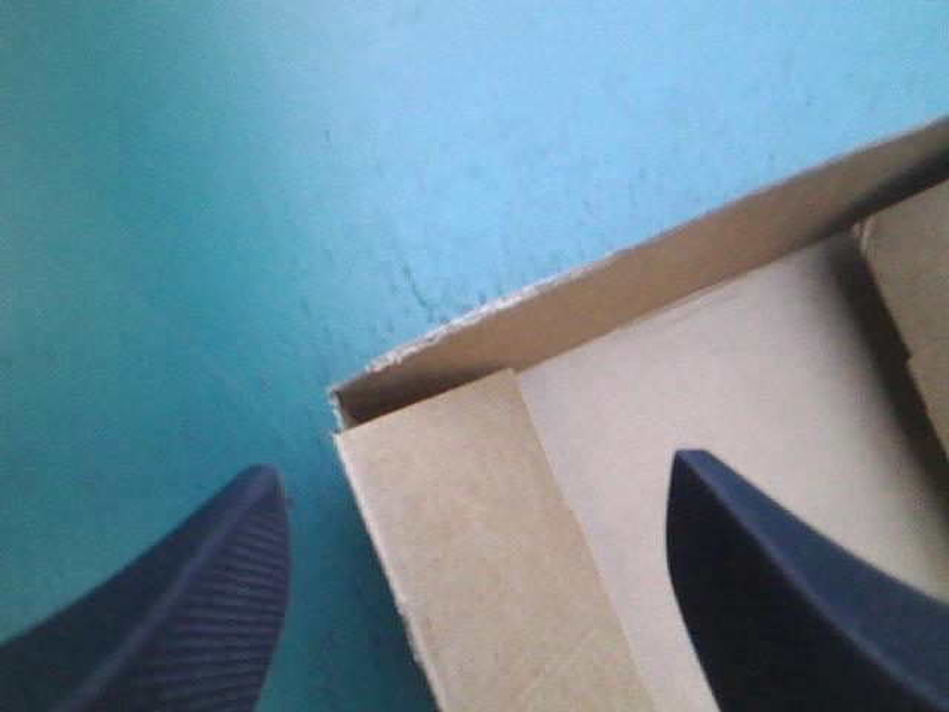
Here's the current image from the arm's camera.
What's the forward offset of the brown cardboard box located at (x=762, y=330) from the fingertips along the tool axis?
[a] 11 cm
[b] 20 cm
Answer: b
Would lining up on the brown cardboard box located at (x=762, y=330) mean heading right?
[a] Yes
[b] No
Answer: a
